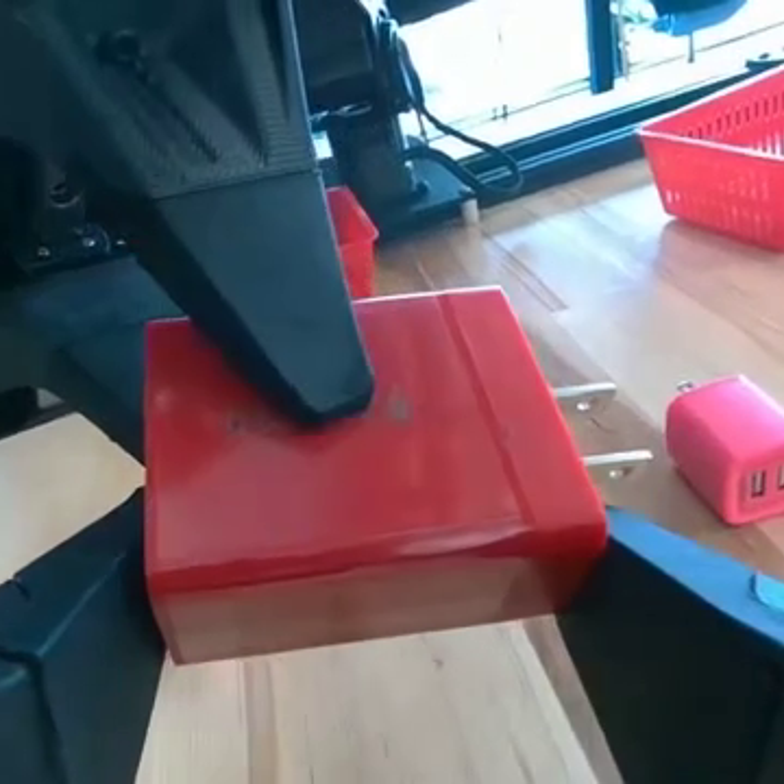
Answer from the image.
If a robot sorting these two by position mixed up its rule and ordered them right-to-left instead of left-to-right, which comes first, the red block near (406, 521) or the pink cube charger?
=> The pink cube charger
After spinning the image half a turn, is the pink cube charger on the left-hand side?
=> Yes
